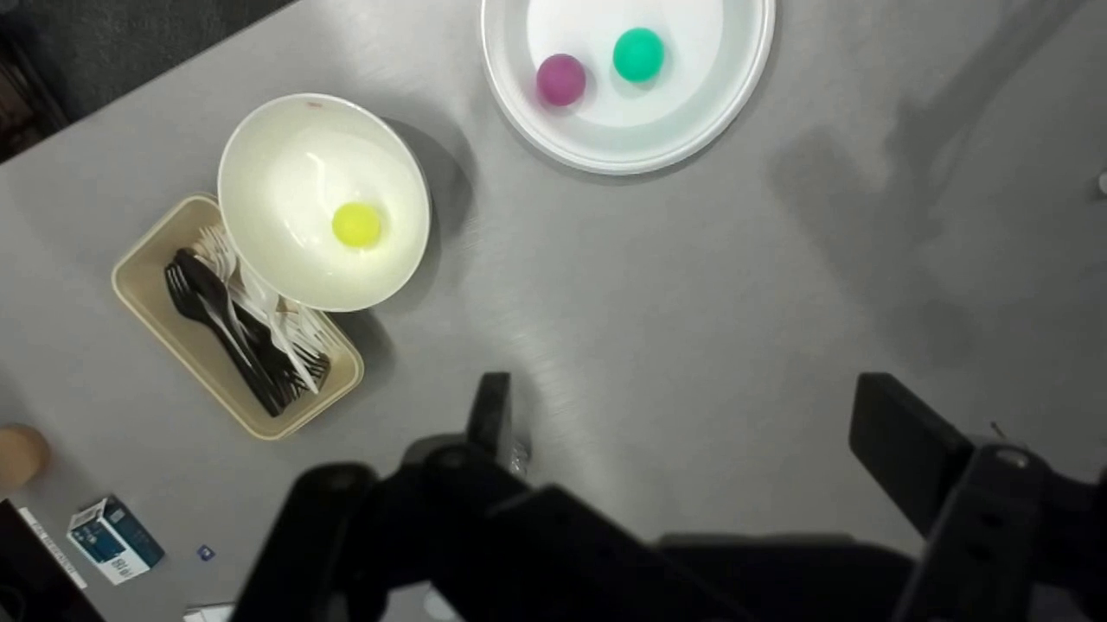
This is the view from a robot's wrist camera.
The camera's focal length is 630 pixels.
[request] From where this photo was taken, how far away is the yellow ball at (356, 225) in inches? Roughly is fine. Reply in plain English.
[reply] The scene depth at the yellow ball at (356, 225) is 22 in.
[request] The cutlery tray and the green ball at (637, 55): which one is nearer to the camera? Reply in plain English.
[reply] In the comparison between the cutlery tray and the green ball at (637, 55), the closer to the camera is the green ball.
[request] How much distance separates the camera from the white plate in inches? Roughly is fine. Reply in plain English.
[reply] The distance between the camera and the white plate comes out to 20 in.
[request] What depth does the camera see the white bowl at in inches? Roughly is fine. Reply in plain English.
[reply] The distance from the camera to the white bowl is 21 in.
